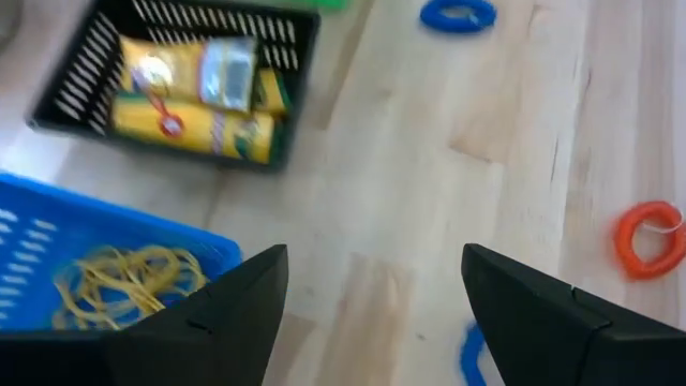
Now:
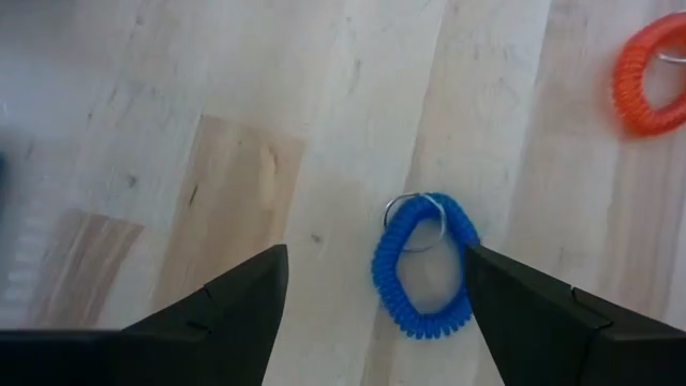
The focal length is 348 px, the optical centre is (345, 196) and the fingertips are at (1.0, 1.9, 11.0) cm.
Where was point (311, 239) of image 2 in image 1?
[418, 337]
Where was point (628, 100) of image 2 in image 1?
[625, 256]
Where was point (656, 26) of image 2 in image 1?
[638, 209]
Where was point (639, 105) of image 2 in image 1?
[633, 259]
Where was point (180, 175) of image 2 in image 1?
[339, 289]
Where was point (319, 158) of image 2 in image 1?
[424, 284]
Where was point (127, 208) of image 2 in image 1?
[306, 309]
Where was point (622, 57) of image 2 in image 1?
[617, 227]
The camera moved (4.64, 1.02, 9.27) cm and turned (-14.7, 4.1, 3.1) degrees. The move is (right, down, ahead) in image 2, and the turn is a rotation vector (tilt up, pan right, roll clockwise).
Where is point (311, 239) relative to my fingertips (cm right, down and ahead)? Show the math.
Same point in image 1: (418, 337)
Lens distortion: small
Corrected for the turn = (418, 337) rotated by (14.7, -4.1, -3.1) degrees = (393, 237)
Disparity in x = 393 - 311 = 82 px
Pixels from centre = 393 - 345 = 48 px
Depth = (focal length × move right - pixels from centre × move ahead) / disparity = (348 × 4.64 - 48 × 9.27) / 82 = (1614.72 - 444.96) / 82 = 1169.76 / 82 = 14.3 cm
Right of the camera = (x - centre x) × depth / focal length = (311 - 345) × 14.3 / 348 = -1.4 cm
Down from the camera = (y - centre y) × depth / focal length = (239 - 196) × 14.3 / 348 = 1.8 cm
From the fingertips = (right, down, depth) - fingertips = (-1.4, 1.8, 14.3) - (1.0, 1.9, 11.0) = (-2.4, -0.1, 3.3) cm
Between the fingers? no
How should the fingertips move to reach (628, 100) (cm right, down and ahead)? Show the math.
Same point in image 1: (625, 256)
Lens distortion: small
Corrected for the turn = (625, 256) rotated by (14.7, -4.1, -3.1) degrees = (585, 152)
Disparity in y = 152 - 100 = 52 px
Pixels from centre = 152 - 196 = -44 px
Depth = (focal length × move down - pixels from centre × move ahead) / disparity = (348 × 1.02 - (-44) × 9.27) / 52 = (354.96 - (-407.88)) / 52 = 762.84 / 52 = 14.7 cm
Right of the camera ≈ 12.1 cm
Down from the camera ≈ -4.1 cm
From the fingertips = (right, down, depth) - fingertips = (12.1, -4.1, 14.7) - (1.0, 1.9, 11.0) = (11.1, -6.0, 3.7) cm
Between the fingers? no
